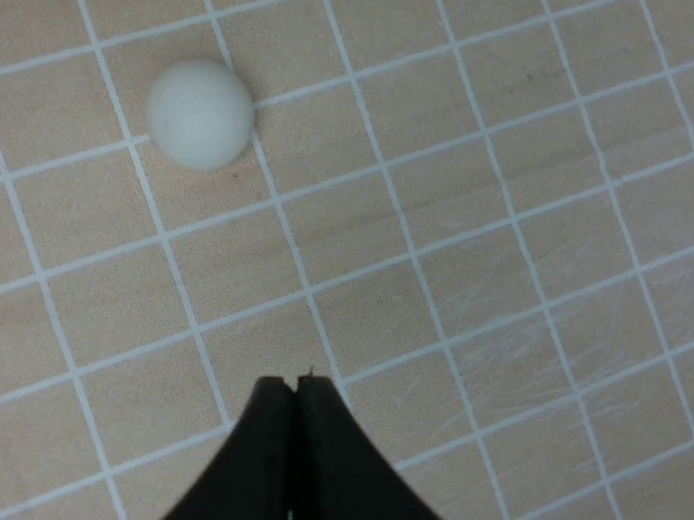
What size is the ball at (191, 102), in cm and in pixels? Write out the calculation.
True size ≈ 4.0 cm
Edges: (167, 69), (234, 160)
Size in the image = √((234 - 167)² + (160 - 69)²) = 113 px
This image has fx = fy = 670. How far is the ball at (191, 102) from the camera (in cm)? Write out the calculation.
Depth = focal length · true size / size in the image = 670 · 4.0 / 113 = 23.7 cm
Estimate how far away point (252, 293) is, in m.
0.27
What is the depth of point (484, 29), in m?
0.29
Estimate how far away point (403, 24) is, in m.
0.29
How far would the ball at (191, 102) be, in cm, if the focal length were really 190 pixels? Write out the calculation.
Depth = focal length · true size / size in the image = 190 · 4.0 / 113 = 6.7 cm
